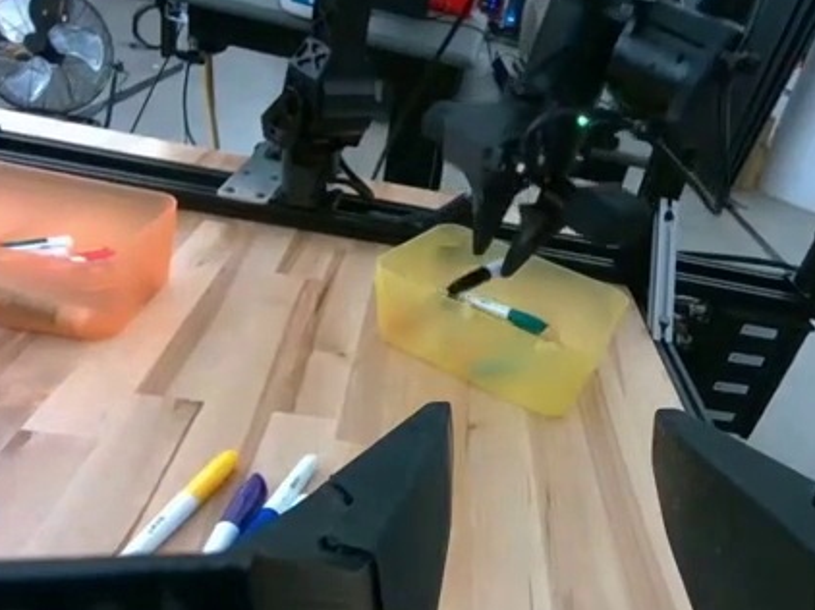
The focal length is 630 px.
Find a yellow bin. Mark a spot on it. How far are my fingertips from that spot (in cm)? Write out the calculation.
Where the fingertips would meet: at (561, 434), depth: about 11.0 cm
Yellow bin: at (555, 358), depth: about 45.5 cm
Forward = object depth - fingertip depth = 45.5 - 11.0 = 34.5 cm
Right of the fingertips: about 2.7 cm
Down from the fingertips: about 0.5 cm
Distance = sqrt(forward^2 + right^2 + down^2) = sqrt(34.5^2 + 2.7^2 + 0.5^2) = 34.6 cm
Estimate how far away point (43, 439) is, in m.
0.355
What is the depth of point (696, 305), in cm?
73.9
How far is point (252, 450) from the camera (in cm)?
38.3
